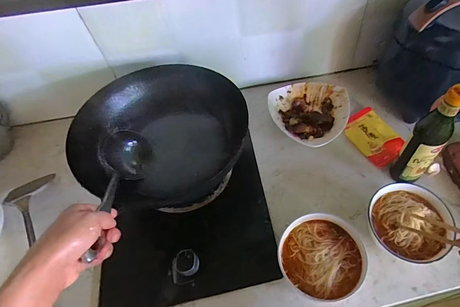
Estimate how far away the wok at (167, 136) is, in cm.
60.8
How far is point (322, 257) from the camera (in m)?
0.51
